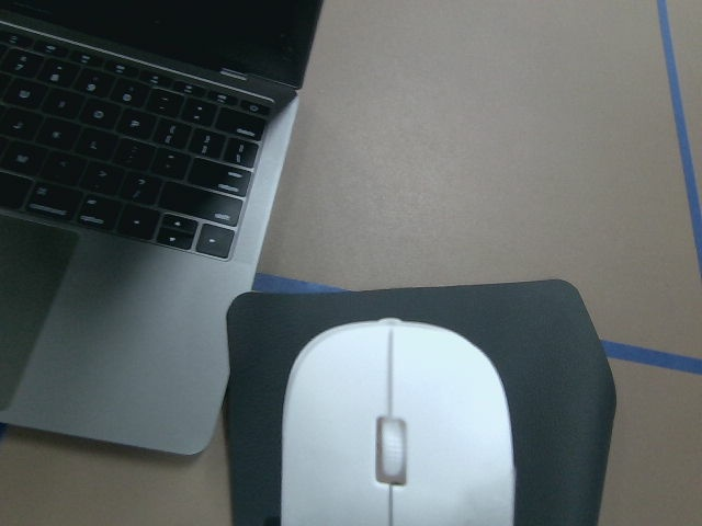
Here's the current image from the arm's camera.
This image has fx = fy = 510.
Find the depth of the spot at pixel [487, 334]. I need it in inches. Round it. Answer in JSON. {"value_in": 11}
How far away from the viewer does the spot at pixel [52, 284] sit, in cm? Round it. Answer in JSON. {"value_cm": 23}
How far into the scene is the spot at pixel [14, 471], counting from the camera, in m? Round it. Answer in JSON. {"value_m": 0.21}
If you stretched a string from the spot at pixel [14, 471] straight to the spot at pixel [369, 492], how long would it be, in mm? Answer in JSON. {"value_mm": 179}
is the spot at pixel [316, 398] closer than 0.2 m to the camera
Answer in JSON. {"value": true}
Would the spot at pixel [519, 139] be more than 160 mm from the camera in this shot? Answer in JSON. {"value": true}
